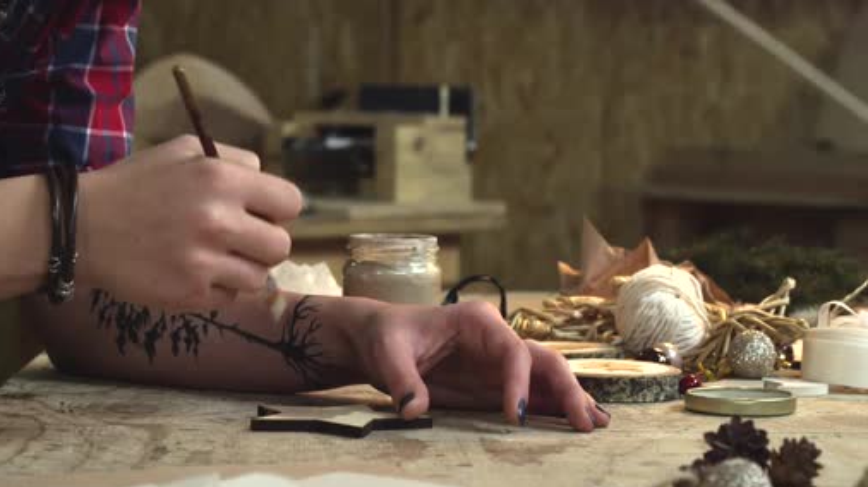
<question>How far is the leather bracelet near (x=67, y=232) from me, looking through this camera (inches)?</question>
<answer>Roughly 46.9 in.</answer>
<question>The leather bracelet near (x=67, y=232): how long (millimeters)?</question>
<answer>Roughly 68 mm.</answer>
